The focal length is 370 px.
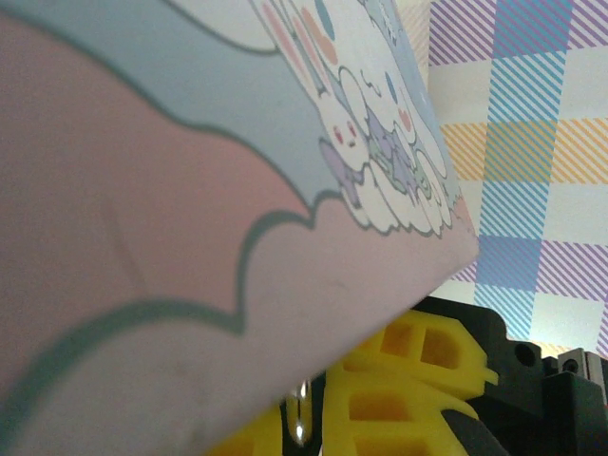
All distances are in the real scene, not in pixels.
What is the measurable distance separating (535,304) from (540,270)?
0.059 m

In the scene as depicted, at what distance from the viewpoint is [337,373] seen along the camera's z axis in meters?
0.076

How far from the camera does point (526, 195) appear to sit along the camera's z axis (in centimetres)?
55.4

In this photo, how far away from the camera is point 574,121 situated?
0.500 metres

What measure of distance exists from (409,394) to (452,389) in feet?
0.102

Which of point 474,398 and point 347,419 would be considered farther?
point 474,398

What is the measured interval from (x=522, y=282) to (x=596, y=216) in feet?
0.463

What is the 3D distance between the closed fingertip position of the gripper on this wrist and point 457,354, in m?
0.041

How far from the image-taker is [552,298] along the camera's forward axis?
57.6 centimetres

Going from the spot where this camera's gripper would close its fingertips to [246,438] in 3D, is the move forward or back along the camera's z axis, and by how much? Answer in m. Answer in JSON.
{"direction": "back", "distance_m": 0.036}

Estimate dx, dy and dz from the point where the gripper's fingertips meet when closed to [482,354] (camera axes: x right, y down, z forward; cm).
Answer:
(4.8, -0.2, 0.6)

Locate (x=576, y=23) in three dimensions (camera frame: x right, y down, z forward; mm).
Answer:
(354, -263, 472)

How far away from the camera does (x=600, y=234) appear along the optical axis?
0.521m

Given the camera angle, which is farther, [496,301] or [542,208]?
[496,301]

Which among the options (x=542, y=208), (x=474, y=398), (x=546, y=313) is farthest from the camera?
(x=546, y=313)

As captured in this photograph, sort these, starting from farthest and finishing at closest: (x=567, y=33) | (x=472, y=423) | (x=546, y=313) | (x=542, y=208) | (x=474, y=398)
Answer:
1. (x=546, y=313)
2. (x=542, y=208)
3. (x=567, y=33)
4. (x=474, y=398)
5. (x=472, y=423)

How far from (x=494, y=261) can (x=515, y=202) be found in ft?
0.334

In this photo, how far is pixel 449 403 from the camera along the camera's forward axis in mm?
65

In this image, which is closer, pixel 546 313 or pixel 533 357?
pixel 533 357

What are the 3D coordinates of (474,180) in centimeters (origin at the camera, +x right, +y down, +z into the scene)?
(27.7, -7.7, 58.4)

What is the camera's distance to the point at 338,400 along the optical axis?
0.068m

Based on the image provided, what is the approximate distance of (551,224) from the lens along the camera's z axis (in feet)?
1.798

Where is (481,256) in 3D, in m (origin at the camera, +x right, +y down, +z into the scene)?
(0.301, 0.046, 0.611)

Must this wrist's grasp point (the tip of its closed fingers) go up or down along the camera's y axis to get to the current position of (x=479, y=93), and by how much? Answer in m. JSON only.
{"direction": "up", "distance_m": 0.236}

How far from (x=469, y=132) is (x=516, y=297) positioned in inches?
10.94

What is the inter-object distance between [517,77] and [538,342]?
1.367ft

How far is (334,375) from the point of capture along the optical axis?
0.075 m
